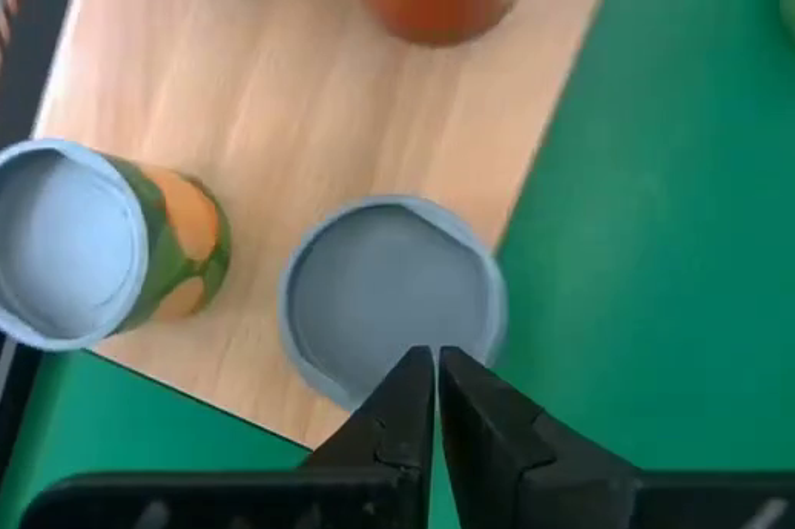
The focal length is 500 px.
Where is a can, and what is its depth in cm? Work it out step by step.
Pixel: (95, 232)
Edges: (63, 348), (117, 156)
Apparent span = √((117 − 63)² + (348 − 156)²) = 199 px
Actual span ≈ 6.3 cm
Distance = focal length × actual span / apparent span = 500 × 6.3 / 199 = 15.8 cm
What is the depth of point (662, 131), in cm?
22.6
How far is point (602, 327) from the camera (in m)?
0.235
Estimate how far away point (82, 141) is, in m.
0.210
